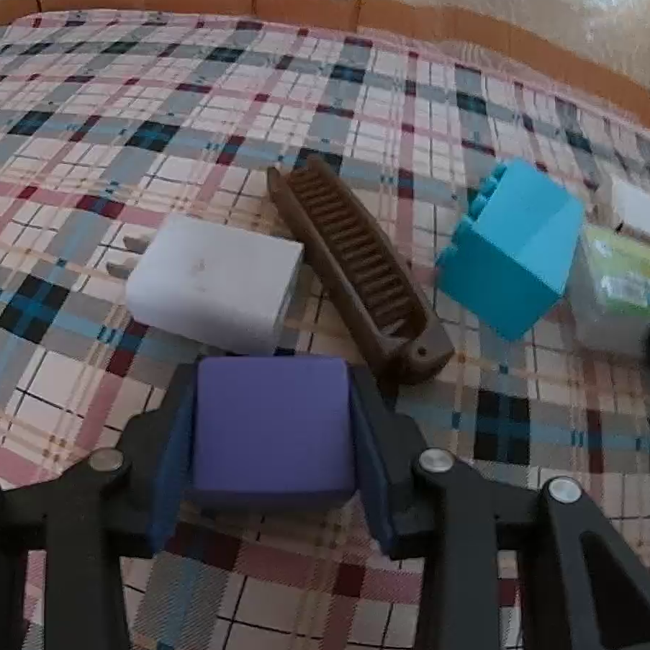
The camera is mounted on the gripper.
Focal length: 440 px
If the brown comb located at (359, 268) and the blue toy brick located at (510, 254) were accidentally swapped, on which side of the brown comb located at (359, 268) would the blue toy brick located at (510, 254) then be, left or right?
Left
If the image is cropped to the columns between its right edge and the blue toy brick located at (510, 254)'s center, is the brown comb located at (359, 268)'s center inside the crop?
No
